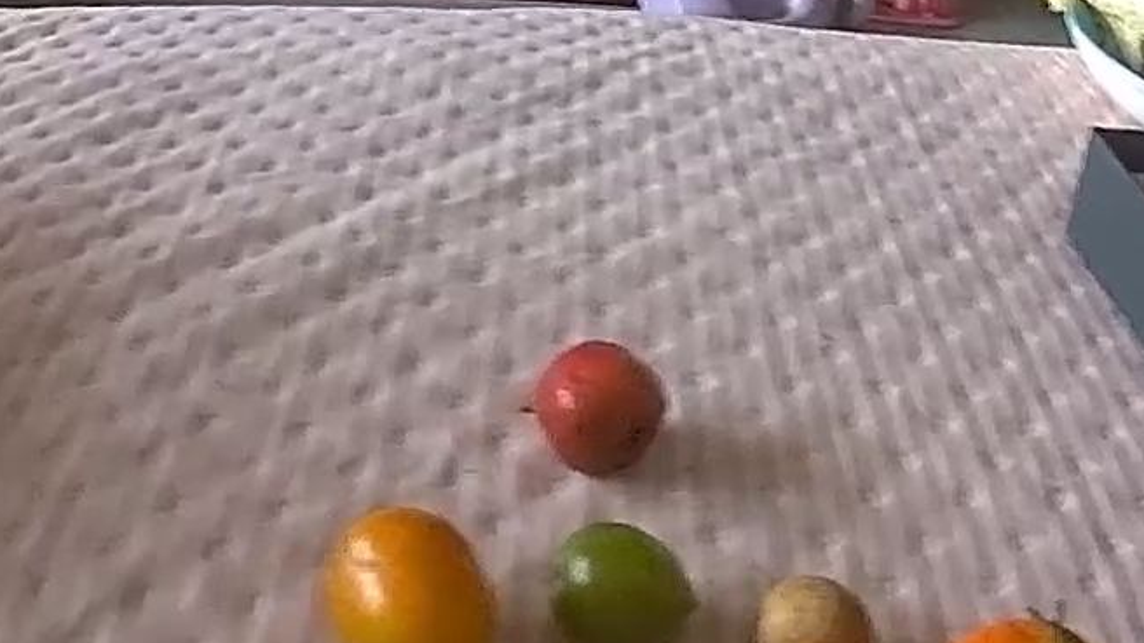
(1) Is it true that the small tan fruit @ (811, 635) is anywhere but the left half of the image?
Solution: Yes
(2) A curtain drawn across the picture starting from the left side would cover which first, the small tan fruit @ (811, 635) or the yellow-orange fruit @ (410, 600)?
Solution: The yellow-orange fruit
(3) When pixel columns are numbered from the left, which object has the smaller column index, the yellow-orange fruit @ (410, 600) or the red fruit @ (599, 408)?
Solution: The yellow-orange fruit
